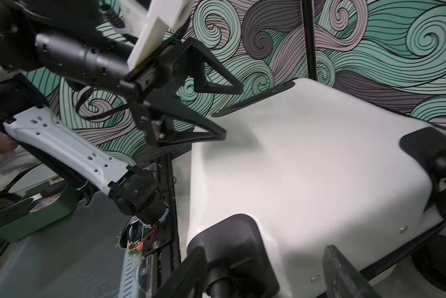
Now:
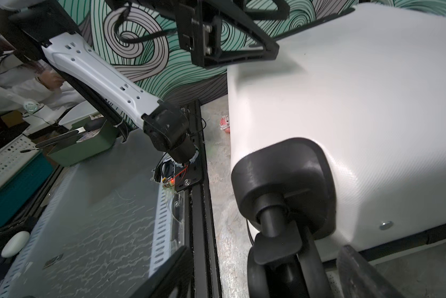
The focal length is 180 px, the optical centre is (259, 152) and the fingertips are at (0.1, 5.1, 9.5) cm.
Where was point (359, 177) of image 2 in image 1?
[284, 247]
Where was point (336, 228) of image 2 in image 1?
[280, 286]
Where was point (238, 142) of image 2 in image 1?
[194, 218]
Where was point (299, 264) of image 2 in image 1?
out of view
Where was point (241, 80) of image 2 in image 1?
[201, 153]
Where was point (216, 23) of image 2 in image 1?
[164, 118]
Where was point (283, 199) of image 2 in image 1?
[229, 271]
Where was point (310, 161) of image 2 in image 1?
[248, 235]
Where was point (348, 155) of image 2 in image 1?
[277, 228]
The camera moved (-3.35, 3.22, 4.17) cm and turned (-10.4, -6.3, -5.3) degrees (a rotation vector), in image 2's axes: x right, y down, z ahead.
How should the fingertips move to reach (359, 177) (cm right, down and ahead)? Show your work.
Match in image 1: (284, 247)
Lens distortion: small
Corrected for the turn = (284, 247) rotated by (10.4, 6.3, 5.3) degrees = (295, 212)
Parallax in x = 295 − 359 = -64 px
Pixels from centre = 295 − 259 = 36 px
Depth = (focal length × move right − pixels from centre × move ahead) ÷ parallax = (180 × (-3.35) − 36 × 4.17) ÷ (-64) = (-603 − 150.12) ÷ (-64) = -753.12 ÷ (-64) = 11.8 cm
Right of the camera = (x − centre x) × depth ÷ focal length = (359 − 259) × 11.8 ÷ 180 = 6.6 cm
Down from the camera = (y − centre y) × depth ÷ focal length = (177 − 152) × 11.8 ÷ 180 = 1.6 cm
Offset = (right, down, depth) − fingertips = (6.6, 1.6, 11.8) − (0.1, 5.1, 9.5) = (6.5, -3.5, 2.3) cm
Between the fingers? no
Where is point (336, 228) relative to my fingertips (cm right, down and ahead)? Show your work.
Match in image 1: (280, 286)
Lens distortion: small
Corrected for the turn = (280, 286) rotated by (10.4, 6.3, 5.3) degrees = (287, 244)
Parallax in x = 287 − 336 = -49 px
Pixels from centre = 287 − 259 = 28 px
Depth = (focal length × move right − pixels from centre × move ahead) ÷ parallax = (180 × (-3.35) − 28 × 4.17) ÷ (-49) = (-603 − 116.76) ÷ (-49) = -719.76 ÷ (-49) = 14.7 cm
Right of the camera ≈ 6.3 cm
Down from the camera ≈ 5.7 cm
Offset = (right, down, depth) − fingertips = (6.3, 5.7, 14.7) − (0.1, 5.1, 9.5) = (6.2, 0.6, 5.2) cm
Between the fingers? no
